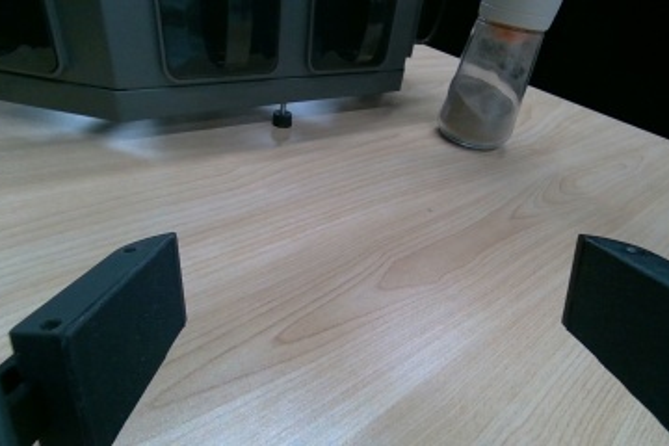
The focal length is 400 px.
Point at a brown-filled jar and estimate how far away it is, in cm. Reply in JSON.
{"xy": [489, 88], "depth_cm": 31.6}
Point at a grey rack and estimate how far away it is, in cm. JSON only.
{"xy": [173, 56], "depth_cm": 24.6}
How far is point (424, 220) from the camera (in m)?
0.246
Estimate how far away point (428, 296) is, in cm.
19.1
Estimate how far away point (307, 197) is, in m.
0.247
